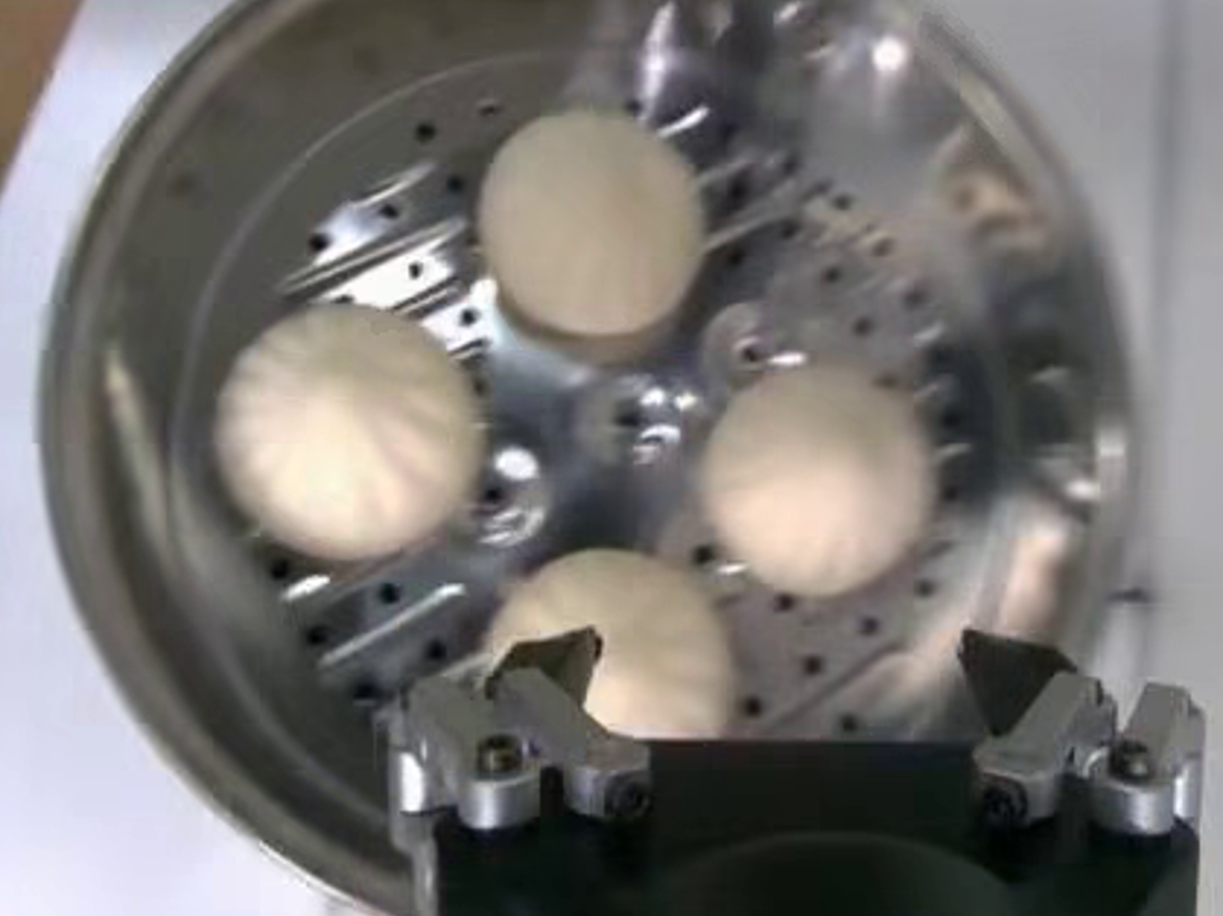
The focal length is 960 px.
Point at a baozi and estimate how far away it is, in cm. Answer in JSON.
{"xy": [815, 474], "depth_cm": 29.1}
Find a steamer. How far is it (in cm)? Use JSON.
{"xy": [144, 322], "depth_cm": 26.6}
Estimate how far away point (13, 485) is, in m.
0.417
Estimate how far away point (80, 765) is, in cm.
39.6
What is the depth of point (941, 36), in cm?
30.5
